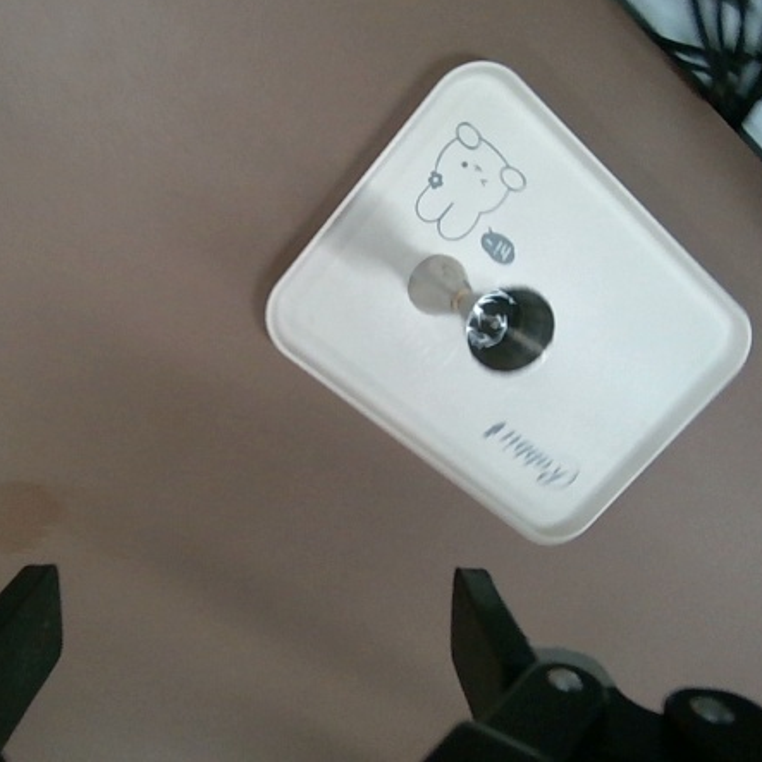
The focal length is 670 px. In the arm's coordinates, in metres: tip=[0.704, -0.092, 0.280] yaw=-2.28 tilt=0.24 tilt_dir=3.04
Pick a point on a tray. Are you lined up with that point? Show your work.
Tray: at (637, 436)
Where the gripper would land: (220, 331)
Gap right in the picture ≈ 0.307 m
Gap up in the picture ≈ -0.097 m
Picture right, in the arm's axes = (cos(yaw), sin(yaw)) = (cos(-2.28), sin(-2.28)) = (-0.651, -0.759)
Picture up, in the arm's axes = (-sin(yaw), cos(yaw)) = (0.759, -0.651)
Move = gap right × picture right + gap up × picture up = 0.307 × (-0.651, -0.759) + (-0.097) × (0.759, -0.651) = (-0.273, -0.170) m
New position = tip + move = (0.704, -0.092) + (-0.273, -0.170) = (0.431, -0.262) m
Length of the move = √((-0.273)² + (-0.170)²) = 0.322 m
Lined up (within 0.02 m)? 0.322 ≥ 0.02, so no
